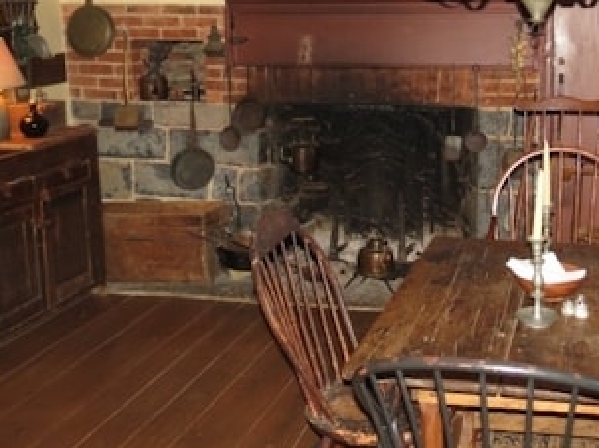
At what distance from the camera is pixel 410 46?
4891mm

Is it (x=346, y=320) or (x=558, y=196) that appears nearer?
(x=346, y=320)

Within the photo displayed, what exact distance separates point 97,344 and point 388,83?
2.00 meters

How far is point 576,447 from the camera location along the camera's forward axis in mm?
3320

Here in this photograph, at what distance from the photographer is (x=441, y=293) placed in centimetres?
273

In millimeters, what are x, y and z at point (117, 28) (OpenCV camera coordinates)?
(-1039, -1133, 5375)

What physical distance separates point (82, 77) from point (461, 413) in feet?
11.1

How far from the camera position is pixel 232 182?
5.35 meters

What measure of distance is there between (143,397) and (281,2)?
2.28m

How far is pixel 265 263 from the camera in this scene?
276cm

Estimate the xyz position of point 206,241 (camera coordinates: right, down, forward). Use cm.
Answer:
(-50, 9, 513)

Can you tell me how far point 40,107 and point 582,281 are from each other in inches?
138

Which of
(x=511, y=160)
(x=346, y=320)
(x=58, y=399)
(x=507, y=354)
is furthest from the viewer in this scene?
(x=511, y=160)

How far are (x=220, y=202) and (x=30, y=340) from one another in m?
1.31

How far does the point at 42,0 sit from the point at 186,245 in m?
1.61

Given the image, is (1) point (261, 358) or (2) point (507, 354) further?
(1) point (261, 358)

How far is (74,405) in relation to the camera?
3.86 metres

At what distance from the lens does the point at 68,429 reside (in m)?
3.66

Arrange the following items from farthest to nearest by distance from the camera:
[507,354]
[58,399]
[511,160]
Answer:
[511,160]
[58,399]
[507,354]

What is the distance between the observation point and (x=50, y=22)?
211 inches

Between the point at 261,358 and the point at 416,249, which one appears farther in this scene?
the point at 416,249

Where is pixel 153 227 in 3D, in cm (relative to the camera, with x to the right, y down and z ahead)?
(-79, 1, 515)

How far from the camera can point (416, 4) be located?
478 cm
